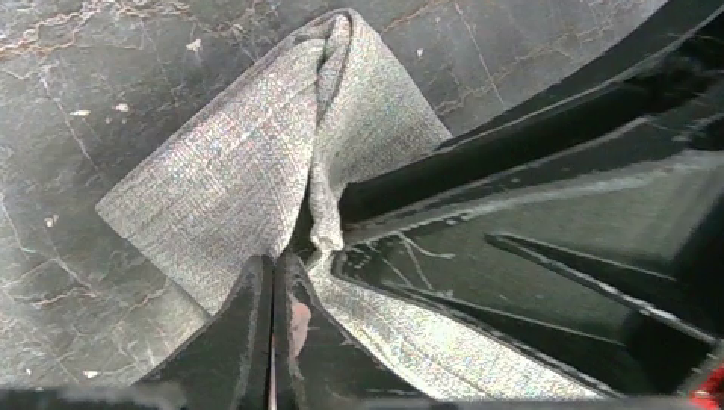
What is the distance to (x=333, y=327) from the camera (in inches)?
4.00

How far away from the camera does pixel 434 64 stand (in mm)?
212

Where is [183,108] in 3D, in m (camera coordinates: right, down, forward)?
(-0.049, -0.026, 0.174)

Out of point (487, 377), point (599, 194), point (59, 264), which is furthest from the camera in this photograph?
point (487, 377)

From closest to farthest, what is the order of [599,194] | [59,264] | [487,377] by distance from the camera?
[599,194] < [59,264] < [487,377]

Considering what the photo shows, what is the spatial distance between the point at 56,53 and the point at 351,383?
0.12 m

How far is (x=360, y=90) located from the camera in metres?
0.17

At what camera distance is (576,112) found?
0.15 metres

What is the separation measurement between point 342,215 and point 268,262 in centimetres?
2.7

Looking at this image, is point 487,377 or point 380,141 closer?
point 380,141

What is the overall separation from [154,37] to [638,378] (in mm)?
144

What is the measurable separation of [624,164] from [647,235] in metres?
0.02

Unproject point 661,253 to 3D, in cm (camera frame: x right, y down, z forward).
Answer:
(6.3, 1.0, 14.8)

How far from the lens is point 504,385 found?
0.20 m

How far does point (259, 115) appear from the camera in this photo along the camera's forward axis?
0.15 metres

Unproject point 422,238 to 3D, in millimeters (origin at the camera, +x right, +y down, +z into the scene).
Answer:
(13, 7, 146)

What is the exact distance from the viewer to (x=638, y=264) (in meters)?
0.15

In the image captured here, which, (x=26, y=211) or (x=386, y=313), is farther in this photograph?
(x=386, y=313)

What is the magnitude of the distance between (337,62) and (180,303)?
0.257 feet

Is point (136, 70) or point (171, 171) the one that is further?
point (136, 70)

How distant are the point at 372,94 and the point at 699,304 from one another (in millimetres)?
88

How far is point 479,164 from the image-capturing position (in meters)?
0.16

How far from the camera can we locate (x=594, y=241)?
14.6 centimetres
